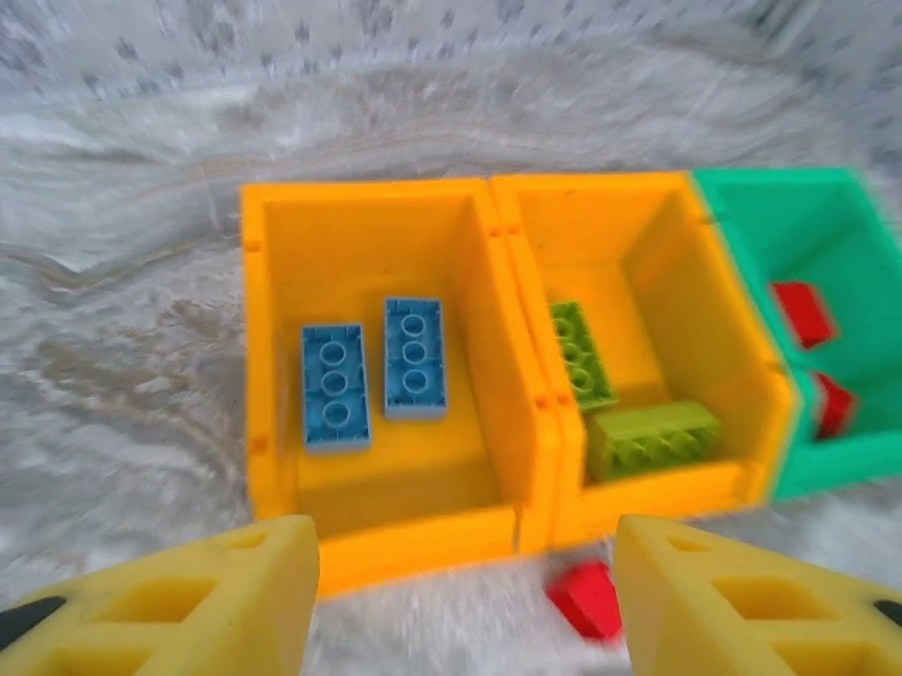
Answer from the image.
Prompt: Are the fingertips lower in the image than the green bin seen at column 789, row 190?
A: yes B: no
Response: A

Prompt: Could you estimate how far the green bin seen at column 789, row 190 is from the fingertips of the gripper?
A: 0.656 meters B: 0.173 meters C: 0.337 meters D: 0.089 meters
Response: C

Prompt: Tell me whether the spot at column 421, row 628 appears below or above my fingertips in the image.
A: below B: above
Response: A

